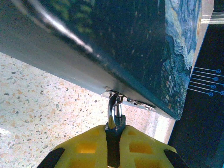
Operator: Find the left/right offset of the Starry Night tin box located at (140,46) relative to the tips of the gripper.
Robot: 0.4 in right to line up with the Starry Night tin box located at (140,46).
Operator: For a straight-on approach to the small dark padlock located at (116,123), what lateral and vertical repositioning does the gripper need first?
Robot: It needs 0.1 in right and 0.6 in up.
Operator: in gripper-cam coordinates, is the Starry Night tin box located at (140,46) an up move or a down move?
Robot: Direction: up.
